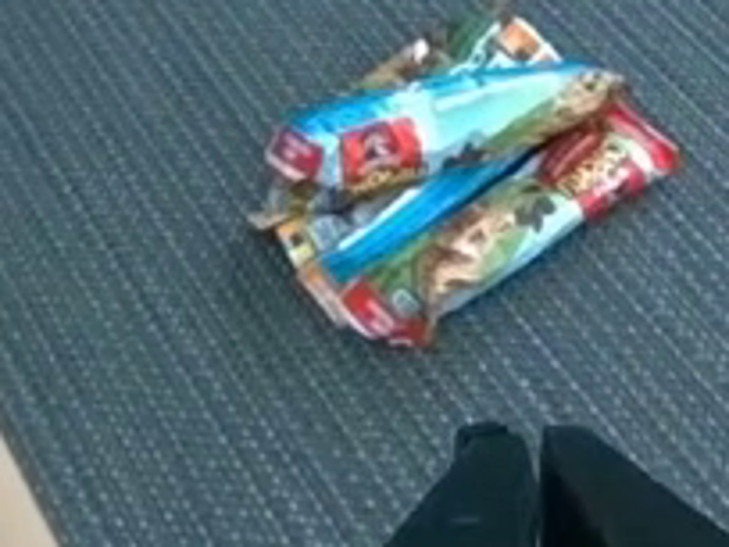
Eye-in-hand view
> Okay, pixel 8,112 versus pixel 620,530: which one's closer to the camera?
Pixel 620,530.
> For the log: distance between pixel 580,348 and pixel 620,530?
32.1 cm.
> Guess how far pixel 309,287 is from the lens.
40.8 cm.
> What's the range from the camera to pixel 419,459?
38.3 cm.
